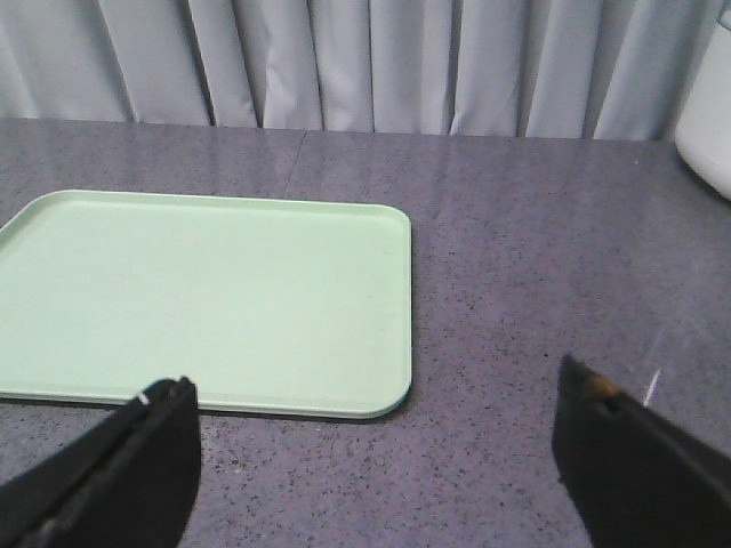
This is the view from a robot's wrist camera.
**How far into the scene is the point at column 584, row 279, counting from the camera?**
Looks like 49.2 centimetres.

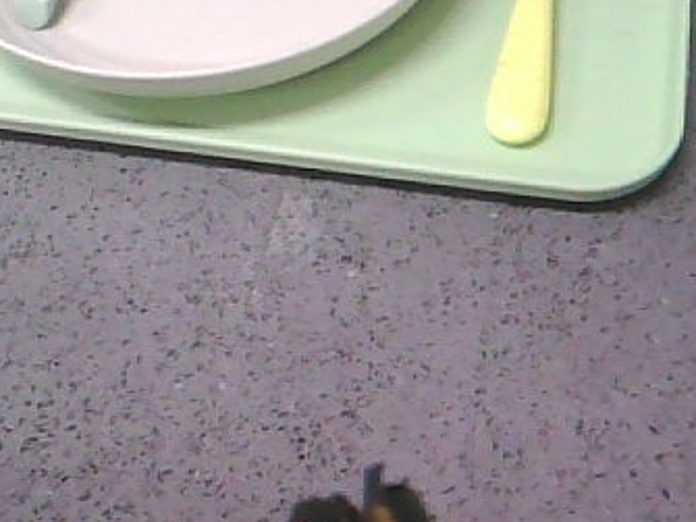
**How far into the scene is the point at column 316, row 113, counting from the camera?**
Looks like 38.6 centimetres.

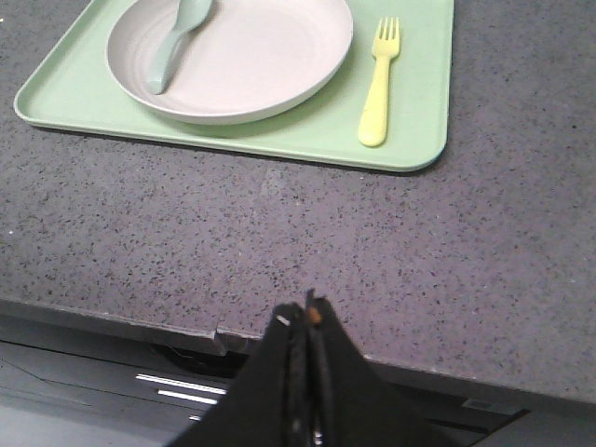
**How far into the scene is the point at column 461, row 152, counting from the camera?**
Looks like 36.3 centimetres.

